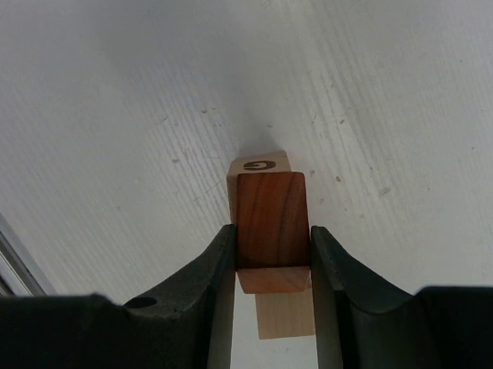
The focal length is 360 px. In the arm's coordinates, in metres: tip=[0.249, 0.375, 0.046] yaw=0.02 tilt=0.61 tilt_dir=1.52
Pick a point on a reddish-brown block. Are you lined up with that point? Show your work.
Reddish-brown block: at (272, 218)
Spot straight below the gripper: (277, 225)
Gap right in the picture ≈ -0.002 m
Gap up in the picture ≈ 0.006 m
Picture right, in the arm's axes = (cos(yaw), sin(yaw)) = (cos(0.02), sin(0.02)) = (1.000, 0.020)
Picture up, in the arm's axes = (-sin(yaw), cos(yaw)) = (-0.020, 1.000)
Move = gap right × picture right + gap up × picture up = -0.002 × (1.000, 0.020) + 0.006 × (-0.020, 1.000) = (-0.002, 0.006) m
Goal = tip + move = (0.249, 0.375) + (-0.002, 0.006) = (0.247, 0.381) m
Length of the move = √((-0.002)² + 0.006²) = 0.006 m
Lined up (within 0.02 m)? 0.006 < 0.02, so yes
